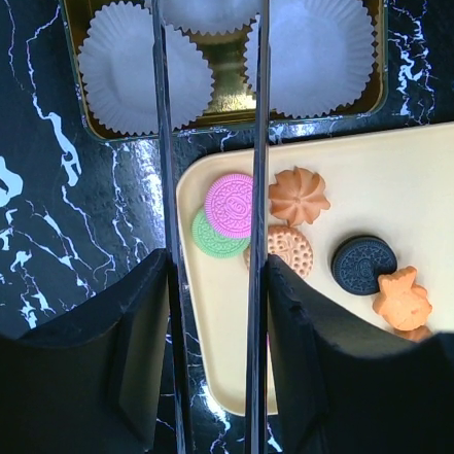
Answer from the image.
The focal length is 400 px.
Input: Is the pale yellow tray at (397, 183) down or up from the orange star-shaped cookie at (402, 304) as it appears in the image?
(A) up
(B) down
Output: (A) up
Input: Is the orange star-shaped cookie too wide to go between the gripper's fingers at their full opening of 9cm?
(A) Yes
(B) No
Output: (B) No
